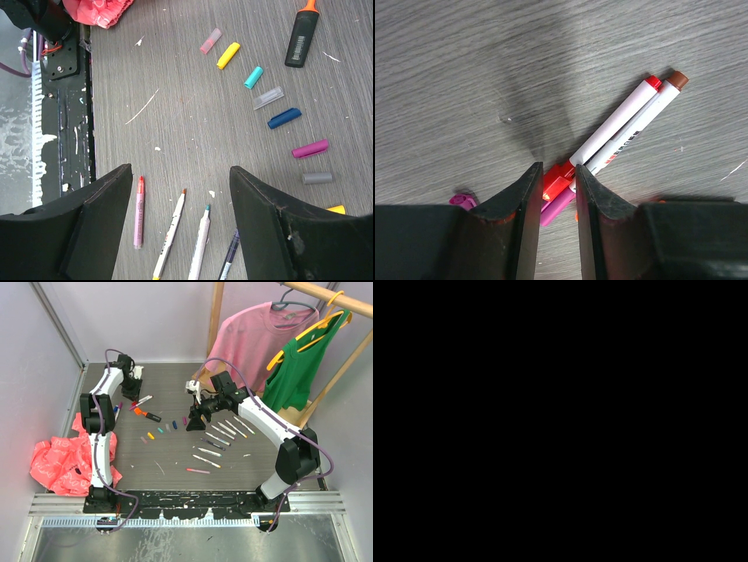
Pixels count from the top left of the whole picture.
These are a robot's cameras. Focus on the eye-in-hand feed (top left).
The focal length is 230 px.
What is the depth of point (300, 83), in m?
0.305
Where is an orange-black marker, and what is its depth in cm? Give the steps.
Pixel: (302, 35)
Opposite edges: (292, 30), (312, 36)
Size in the image = sqrt((312 - 292)^2 + (36 - 30)^2) = 21 px
Actual size: about 2.7 cm
Distance from the camera = focal length * actual size / size in the image = 230 * 2.7 / 21 = 29.6 cm
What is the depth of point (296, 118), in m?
0.301
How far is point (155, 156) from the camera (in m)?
0.354
